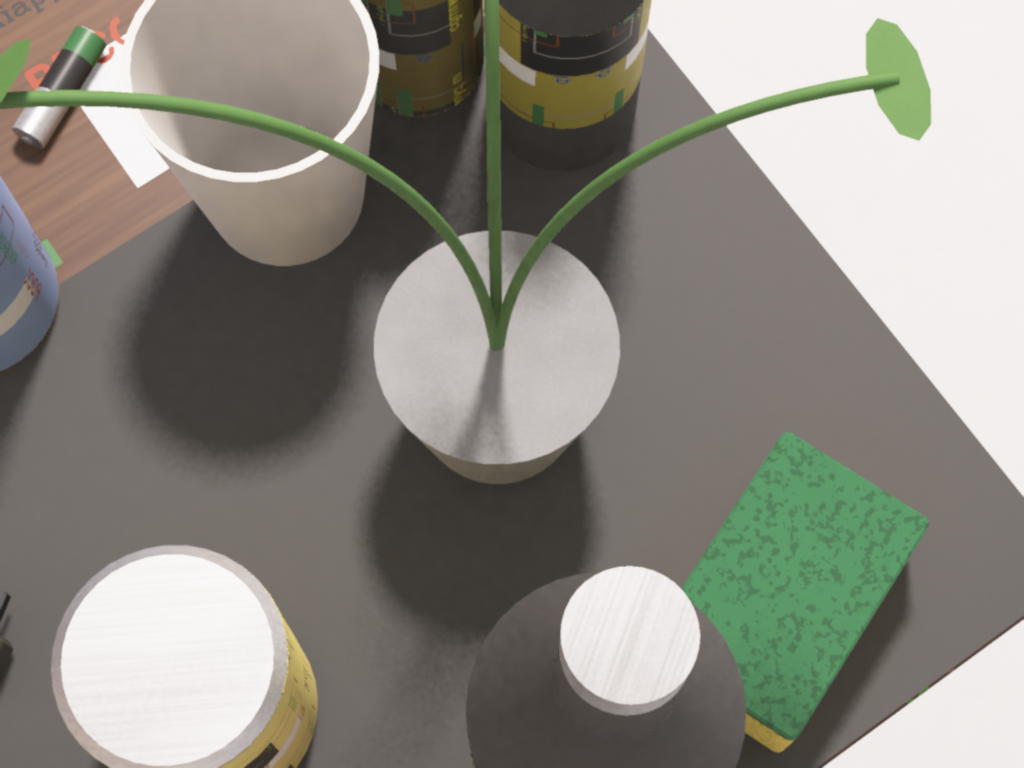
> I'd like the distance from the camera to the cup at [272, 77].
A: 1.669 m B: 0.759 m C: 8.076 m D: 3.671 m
B
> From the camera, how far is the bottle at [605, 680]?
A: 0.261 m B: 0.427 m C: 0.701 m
B
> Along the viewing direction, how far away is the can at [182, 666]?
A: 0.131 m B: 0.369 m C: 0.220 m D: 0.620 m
D
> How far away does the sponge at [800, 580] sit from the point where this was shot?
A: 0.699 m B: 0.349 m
A
